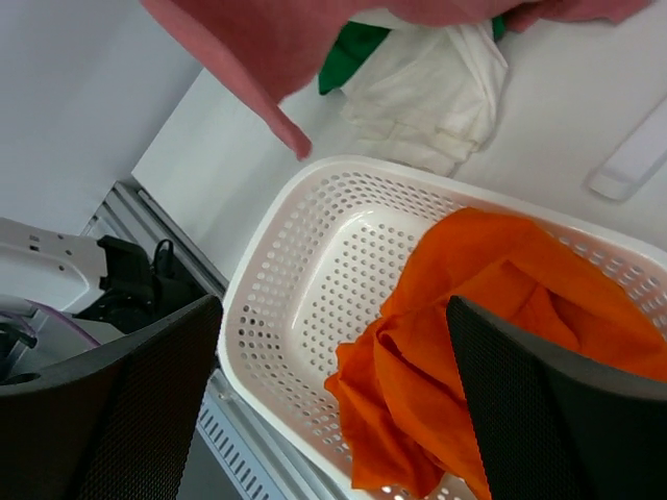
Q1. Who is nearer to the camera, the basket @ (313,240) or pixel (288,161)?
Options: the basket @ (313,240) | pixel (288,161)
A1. the basket @ (313,240)

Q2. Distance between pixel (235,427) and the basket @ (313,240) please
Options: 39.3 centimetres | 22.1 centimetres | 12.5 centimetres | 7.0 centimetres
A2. 22.1 centimetres

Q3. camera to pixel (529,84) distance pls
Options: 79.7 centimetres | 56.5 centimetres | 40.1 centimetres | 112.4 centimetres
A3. 40.1 centimetres

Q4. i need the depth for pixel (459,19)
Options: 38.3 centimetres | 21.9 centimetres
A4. 38.3 centimetres

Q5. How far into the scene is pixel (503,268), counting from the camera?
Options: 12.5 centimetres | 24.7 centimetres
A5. 24.7 centimetres

